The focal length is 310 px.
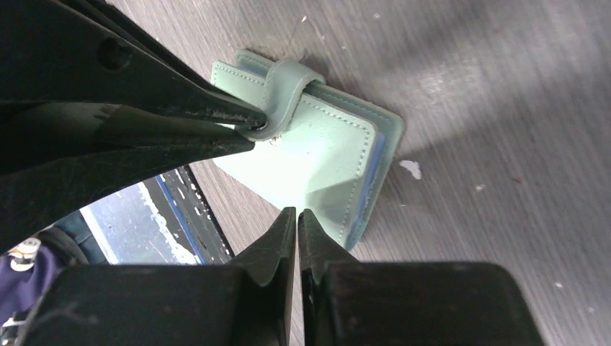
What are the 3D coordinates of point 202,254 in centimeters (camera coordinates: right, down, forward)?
(-10.4, 8.2, 32.8)

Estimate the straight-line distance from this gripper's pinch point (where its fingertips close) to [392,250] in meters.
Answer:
0.054

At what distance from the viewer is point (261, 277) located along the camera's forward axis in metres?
0.068

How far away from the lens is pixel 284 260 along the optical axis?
88 mm

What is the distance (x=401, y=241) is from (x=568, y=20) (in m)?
0.104

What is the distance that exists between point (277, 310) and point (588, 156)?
4.08 inches

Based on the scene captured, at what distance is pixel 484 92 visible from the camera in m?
0.106

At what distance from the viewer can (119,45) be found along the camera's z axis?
0.253 ft

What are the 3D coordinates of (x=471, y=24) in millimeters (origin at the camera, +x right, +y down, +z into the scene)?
(56, -50, 102)

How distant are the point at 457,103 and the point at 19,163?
0.132 metres

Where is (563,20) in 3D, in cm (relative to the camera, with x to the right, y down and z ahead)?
(7.4, -4.4, 8.7)

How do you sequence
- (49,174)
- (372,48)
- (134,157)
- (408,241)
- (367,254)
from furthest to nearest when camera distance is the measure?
(367,254)
(408,241)
(372,48)
(134,157)
(49,174)

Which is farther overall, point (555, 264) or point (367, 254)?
point (367, 254)

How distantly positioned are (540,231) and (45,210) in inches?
6.12

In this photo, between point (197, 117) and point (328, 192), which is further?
point (328, 192)

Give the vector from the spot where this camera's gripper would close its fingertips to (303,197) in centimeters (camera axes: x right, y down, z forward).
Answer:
(0.4, -0.8, 0.6)

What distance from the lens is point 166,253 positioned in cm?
39.5

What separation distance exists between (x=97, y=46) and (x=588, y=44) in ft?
0.419

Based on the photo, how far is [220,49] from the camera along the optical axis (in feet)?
0.612

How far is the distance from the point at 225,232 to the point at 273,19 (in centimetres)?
18.3

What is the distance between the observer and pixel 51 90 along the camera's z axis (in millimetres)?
64

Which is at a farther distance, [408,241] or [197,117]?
[408,241]

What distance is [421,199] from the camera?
0.138 metres

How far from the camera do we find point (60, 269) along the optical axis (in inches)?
33.55

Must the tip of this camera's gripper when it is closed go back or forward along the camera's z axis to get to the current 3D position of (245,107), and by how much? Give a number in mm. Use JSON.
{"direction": "back", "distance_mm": 20}

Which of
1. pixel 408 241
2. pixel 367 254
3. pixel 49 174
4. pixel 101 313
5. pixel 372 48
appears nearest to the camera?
pixel 101 313

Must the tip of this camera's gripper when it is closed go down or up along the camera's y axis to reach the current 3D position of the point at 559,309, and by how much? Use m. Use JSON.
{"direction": "down", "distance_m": 0.032}
